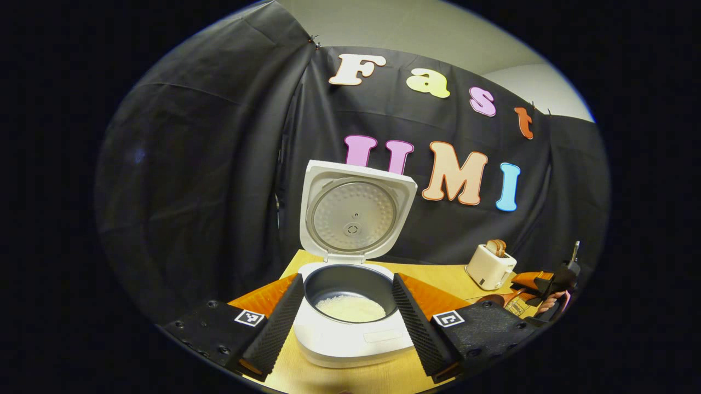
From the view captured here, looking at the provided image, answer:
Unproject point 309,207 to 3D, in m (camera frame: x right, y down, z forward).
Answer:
(-0.076, 0.018, 0.324)

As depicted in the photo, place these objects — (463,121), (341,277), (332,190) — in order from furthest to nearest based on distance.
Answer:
1. (463,121)
2. (341,277)
3. (332,190)

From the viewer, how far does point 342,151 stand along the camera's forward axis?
76.3cm

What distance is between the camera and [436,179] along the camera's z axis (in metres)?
0.694

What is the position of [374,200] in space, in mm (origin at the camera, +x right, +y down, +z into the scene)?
(49, 3, 344)

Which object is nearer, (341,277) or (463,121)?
(341,277)

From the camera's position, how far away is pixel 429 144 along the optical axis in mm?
674

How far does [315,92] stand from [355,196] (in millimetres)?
708

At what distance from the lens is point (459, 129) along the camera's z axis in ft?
2.093

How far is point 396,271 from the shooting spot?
0.618 m

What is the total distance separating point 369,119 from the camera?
712 mm

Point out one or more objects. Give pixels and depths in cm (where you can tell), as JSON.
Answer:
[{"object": "white rice cooker", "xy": [350, 339]}, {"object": "toaster", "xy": [489, 266], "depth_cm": 44.6}]

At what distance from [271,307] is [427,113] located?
2.860ft

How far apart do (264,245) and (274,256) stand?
0.348 feet

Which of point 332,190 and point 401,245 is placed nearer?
point 332,190

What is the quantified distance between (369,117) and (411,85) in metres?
0.318

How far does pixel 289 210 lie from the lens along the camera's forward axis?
0.718 metres

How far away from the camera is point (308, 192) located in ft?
1.004
